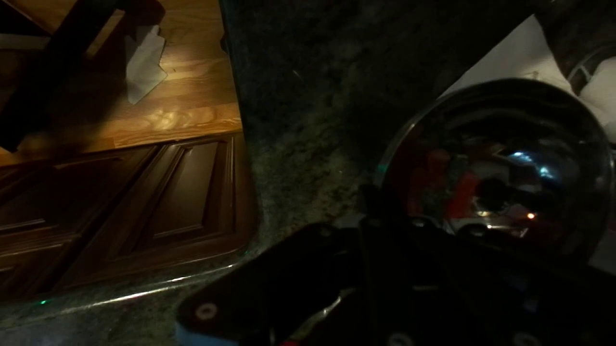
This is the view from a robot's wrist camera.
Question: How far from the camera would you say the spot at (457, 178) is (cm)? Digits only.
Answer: 20.7

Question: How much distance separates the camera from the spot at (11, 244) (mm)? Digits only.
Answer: 545

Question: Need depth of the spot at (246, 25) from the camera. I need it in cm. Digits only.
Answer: 31.4

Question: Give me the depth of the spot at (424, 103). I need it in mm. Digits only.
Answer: 374

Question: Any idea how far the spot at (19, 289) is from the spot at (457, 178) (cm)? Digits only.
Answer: 50.0

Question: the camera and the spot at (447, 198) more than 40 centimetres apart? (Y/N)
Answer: N.

